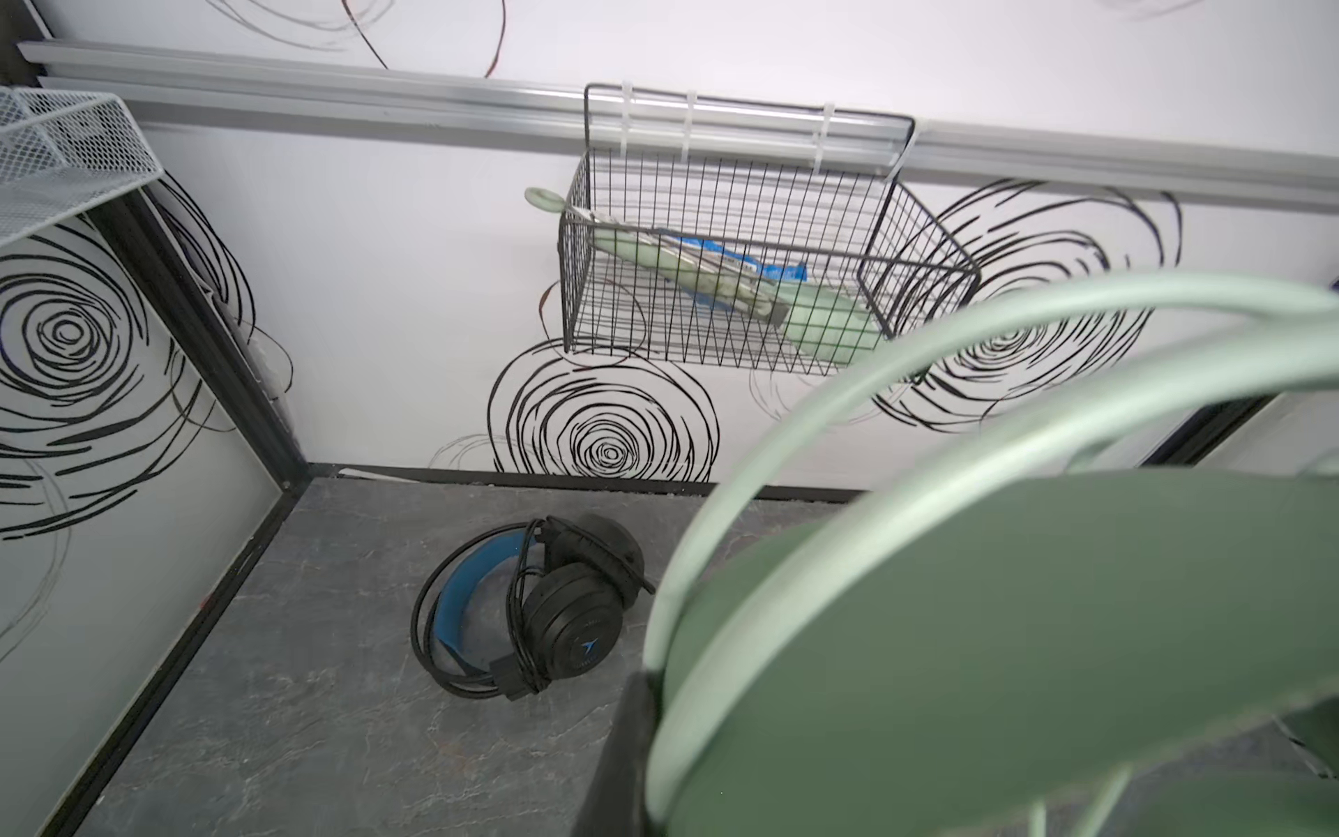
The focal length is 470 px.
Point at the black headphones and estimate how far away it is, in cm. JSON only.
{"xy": [565, 620], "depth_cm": 41.3}
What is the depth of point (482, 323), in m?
0.54
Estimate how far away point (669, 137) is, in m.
0.37
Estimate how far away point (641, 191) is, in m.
0.40
